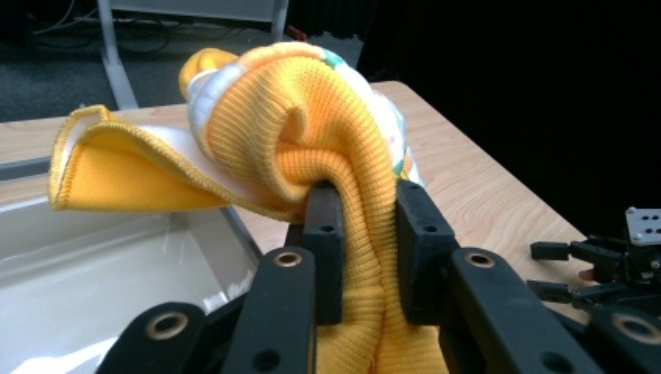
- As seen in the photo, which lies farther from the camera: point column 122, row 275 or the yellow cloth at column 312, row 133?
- Point column 122, row 275.
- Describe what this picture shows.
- A black robotic gripper holds up a bunched yellow and white cloth over a light wooden table, with a white container on the left and another black gripper on the right.
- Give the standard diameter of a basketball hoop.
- 18 inches, about 46 cm
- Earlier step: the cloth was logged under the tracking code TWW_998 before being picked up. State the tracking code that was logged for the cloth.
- The cloth's tracking code was TWW_998.
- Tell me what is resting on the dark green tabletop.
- The tabletop is light wood, not dark green; a white container is on the left.
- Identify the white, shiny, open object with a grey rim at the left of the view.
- It is a white container, like a tray or bin.
